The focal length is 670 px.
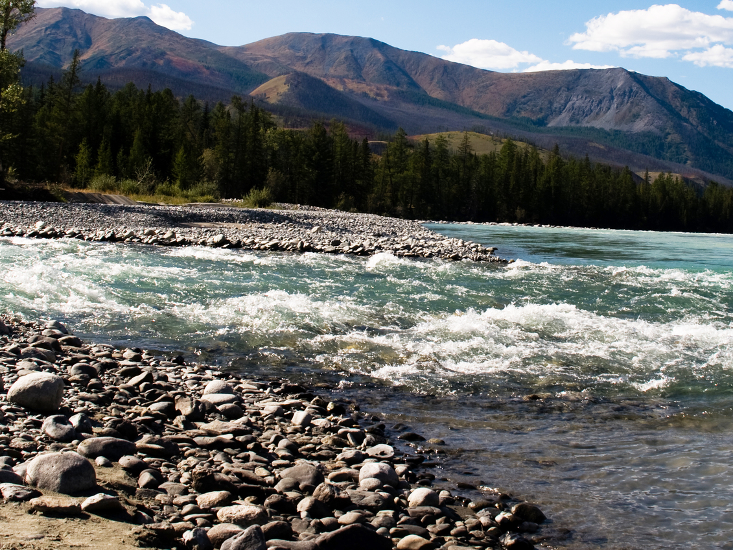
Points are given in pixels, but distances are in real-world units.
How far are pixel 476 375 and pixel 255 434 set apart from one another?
3.35 metres

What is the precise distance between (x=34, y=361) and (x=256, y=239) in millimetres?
17752

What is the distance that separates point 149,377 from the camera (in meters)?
7.31

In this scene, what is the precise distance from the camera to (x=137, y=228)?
25.7m

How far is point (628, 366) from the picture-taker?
887 cm

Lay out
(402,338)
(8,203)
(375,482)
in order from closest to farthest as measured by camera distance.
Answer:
1. (375,482)
2. (402,338)
3. (8,203)

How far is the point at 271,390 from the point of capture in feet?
24.3

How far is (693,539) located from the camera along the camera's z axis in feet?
15.0

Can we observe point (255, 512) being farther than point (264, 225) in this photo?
No

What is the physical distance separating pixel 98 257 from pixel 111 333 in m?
8.68

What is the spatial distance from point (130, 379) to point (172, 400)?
2.73 ft

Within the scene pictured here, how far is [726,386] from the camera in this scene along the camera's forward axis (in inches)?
316

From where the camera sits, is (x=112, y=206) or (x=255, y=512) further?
(x=112, y=206)

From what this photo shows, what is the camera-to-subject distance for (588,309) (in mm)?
13066

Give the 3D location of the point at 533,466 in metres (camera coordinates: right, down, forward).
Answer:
(1.44, 1.61, 5.74)

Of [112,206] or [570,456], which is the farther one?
[112,206]

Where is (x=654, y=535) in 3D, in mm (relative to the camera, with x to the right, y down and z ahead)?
(1992, 1783, 4620)

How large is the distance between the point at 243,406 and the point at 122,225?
844 inches

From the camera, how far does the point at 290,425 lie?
634cm

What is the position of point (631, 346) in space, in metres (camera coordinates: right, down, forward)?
(4.05, 1.07, 9.96)

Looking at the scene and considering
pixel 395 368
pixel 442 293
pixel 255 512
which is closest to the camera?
pixel 255 512

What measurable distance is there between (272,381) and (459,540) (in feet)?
12.6

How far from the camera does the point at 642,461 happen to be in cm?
583
